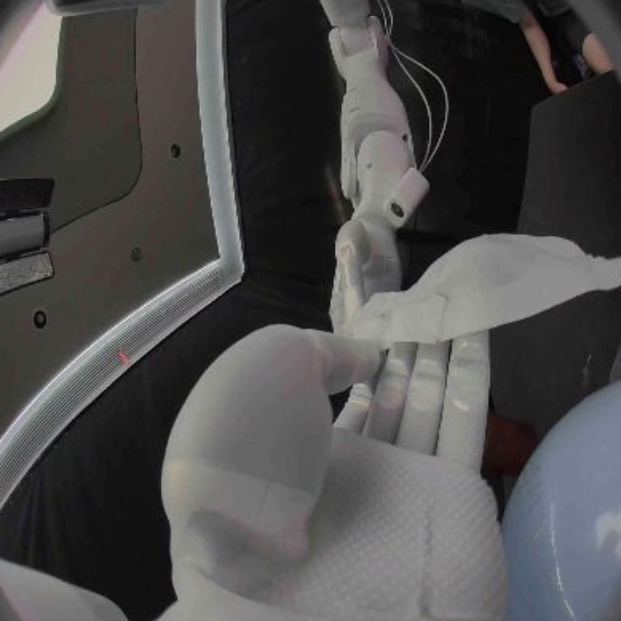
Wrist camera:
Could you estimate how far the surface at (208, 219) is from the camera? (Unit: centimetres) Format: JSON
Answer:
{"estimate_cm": 134.1}
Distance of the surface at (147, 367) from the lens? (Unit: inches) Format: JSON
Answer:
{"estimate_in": 42.6}
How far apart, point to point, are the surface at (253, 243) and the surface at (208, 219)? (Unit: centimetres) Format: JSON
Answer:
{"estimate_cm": 37.2}
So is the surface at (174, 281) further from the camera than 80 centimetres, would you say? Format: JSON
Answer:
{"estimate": true}
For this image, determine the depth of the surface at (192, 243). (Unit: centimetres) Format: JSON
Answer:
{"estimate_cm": 129.0}
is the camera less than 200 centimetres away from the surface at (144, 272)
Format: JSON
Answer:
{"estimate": true}
